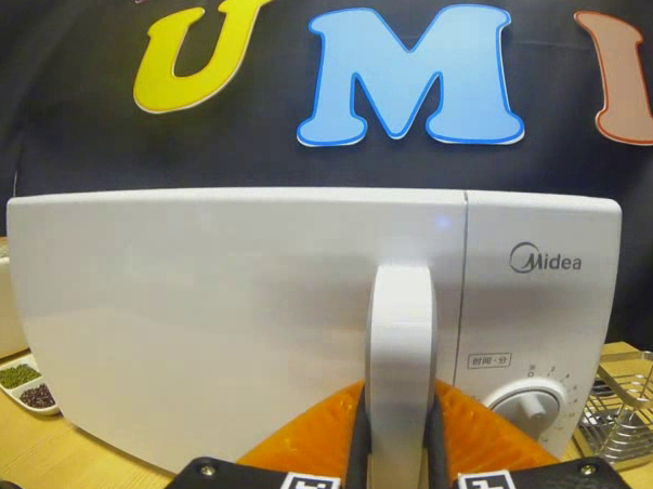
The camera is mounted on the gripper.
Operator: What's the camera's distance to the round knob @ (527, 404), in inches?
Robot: 4.8
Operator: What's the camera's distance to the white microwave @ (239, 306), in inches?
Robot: 6.0
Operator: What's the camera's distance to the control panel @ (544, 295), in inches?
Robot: 4.9
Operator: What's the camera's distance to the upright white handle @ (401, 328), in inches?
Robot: 4.3
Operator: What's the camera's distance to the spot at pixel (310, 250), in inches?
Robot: 5.6
